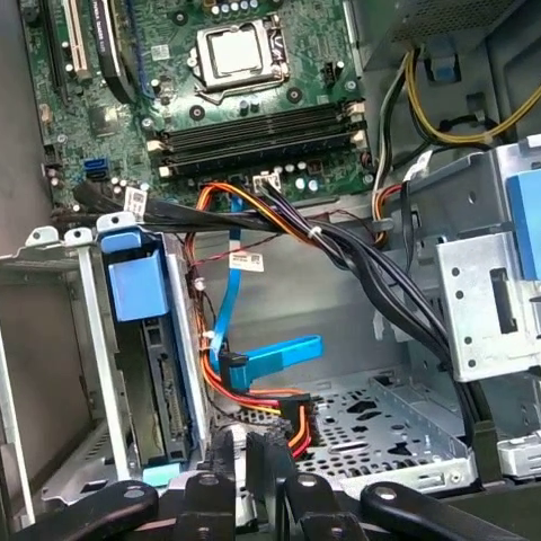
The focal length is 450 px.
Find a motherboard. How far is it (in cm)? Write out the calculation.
Location: (167, 96)
Opposite edges: (37, 105), (362, 92)
Apparent size = sqrt((362 - 37)**2 + (105 - 92)**2) = 325 px
Actual size ~ 24.5 cm
Distance from the camera = focal length * actual size / apparent size = 450 * 24.5 / 325 = 33.9 cm
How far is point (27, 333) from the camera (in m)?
0.27
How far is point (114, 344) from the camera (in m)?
0.21
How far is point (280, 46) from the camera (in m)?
0.34
